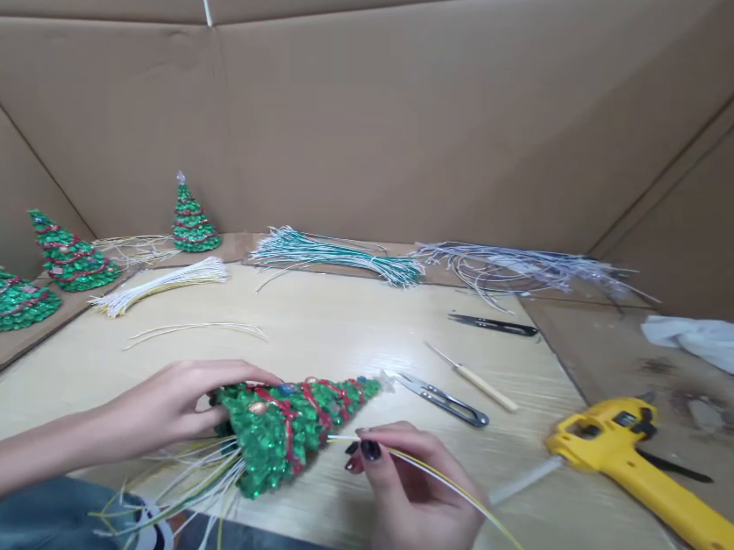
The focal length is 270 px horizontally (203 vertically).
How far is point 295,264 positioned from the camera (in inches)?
20.62

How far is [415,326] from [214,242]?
451mm

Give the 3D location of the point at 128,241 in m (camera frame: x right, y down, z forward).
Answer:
(-0.531, -0.108, 0.508)

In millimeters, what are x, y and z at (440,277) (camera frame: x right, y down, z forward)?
(120, 6, 544)

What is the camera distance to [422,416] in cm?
29.5

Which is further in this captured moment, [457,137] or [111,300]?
[457,137]

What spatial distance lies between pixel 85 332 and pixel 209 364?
0.298 metres

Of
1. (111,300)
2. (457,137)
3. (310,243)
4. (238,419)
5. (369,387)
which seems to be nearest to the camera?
(238,419)

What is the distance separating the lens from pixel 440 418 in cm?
29.6

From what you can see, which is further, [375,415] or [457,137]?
[457,137]

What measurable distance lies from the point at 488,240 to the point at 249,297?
52.7 centimetres

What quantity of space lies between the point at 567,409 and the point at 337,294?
309 mm

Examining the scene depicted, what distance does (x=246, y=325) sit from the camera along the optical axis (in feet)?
1.181

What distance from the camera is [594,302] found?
53.0cm

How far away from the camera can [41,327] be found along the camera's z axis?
0.279 metres

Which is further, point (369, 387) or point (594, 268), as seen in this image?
point (594, 268)

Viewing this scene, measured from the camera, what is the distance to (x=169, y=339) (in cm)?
30.9

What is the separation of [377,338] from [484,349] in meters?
0.130

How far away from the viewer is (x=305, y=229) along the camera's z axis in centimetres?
63.0

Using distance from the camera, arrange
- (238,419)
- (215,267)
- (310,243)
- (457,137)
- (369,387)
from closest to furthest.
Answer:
(238,419), (369,387), (215,267), (310,243), (457,137)

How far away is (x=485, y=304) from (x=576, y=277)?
0.202 metres

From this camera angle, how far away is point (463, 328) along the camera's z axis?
0.427 metres

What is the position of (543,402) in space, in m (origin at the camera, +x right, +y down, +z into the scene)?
(0.177, 0.179, 0.341)
